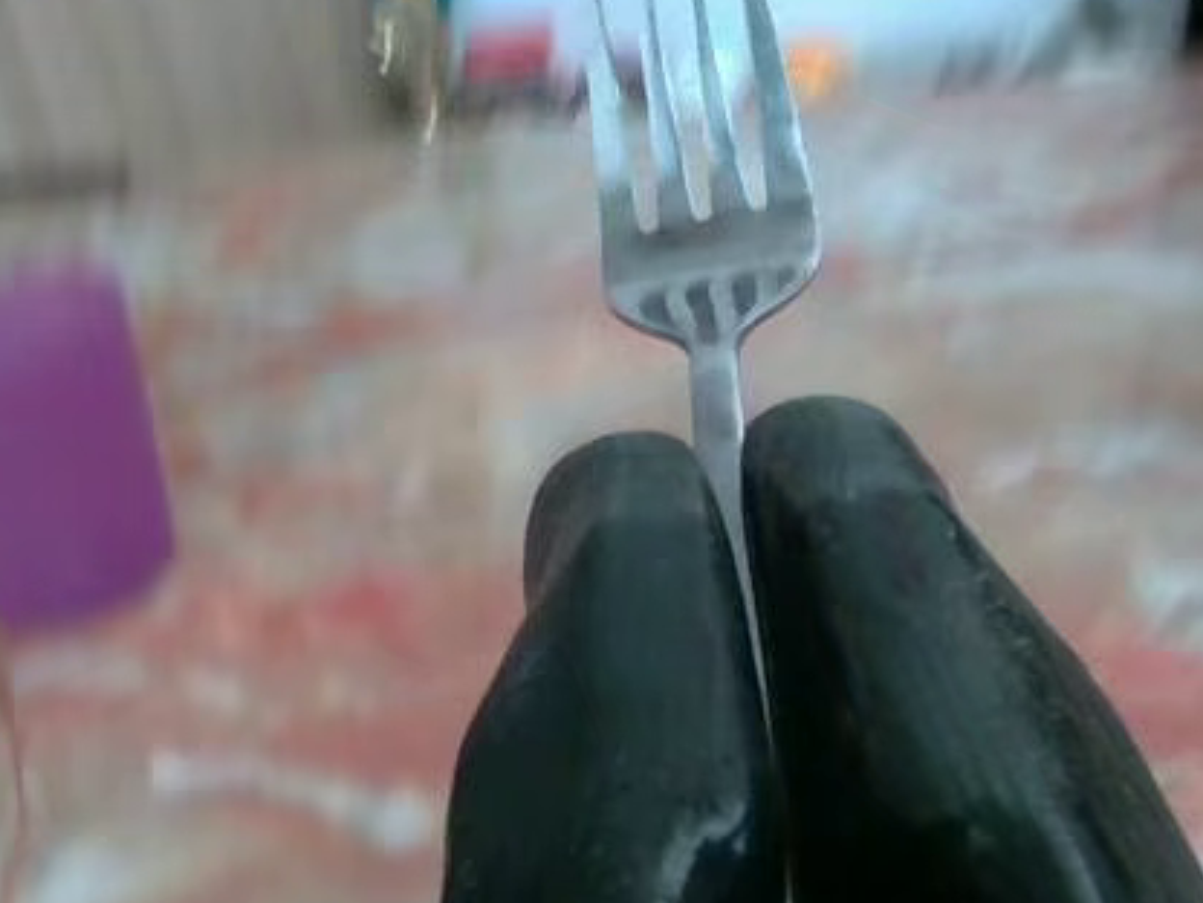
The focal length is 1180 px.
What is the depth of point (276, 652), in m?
0.296
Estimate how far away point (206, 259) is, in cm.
62.5
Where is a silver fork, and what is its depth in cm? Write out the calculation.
Position in the image: (695, 279)
Opposite edges: (609, 299), (817, 266)
Size in the image = √((817 - 609)² + (299 - 266)²) = 211 px
Physical size ≈ 2.2 cm
Distance from the camera = focal length × physical size / size in the image = 1180 × 2.2 / 211 = 12.3 cm
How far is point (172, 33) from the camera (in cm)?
96.6
